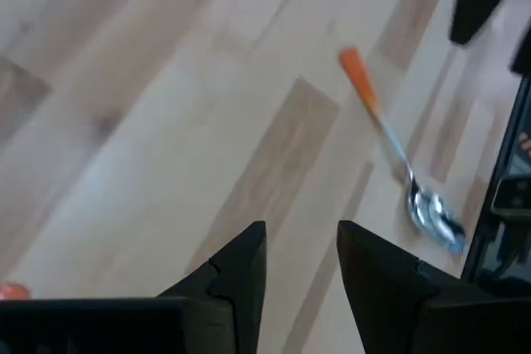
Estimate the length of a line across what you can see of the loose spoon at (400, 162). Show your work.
Physical span ≈ 19.9 cm
Edges: (338, 58), (454, 253)
Span in the image = √((454 - 338)² + (253 - 58)²) = 227 px
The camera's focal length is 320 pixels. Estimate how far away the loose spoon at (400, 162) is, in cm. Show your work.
Depth = focal length · physical span / span in the image = 320 · 19.9 / 227 = 28.1 cm
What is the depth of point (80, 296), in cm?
19.3
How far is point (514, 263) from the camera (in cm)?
28.8
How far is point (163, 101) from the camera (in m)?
0.224
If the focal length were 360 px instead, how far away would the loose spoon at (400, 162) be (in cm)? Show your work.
Depth = focal length · physical span / span in the image = 360 · 19.9 / 227 = 31.6 cm
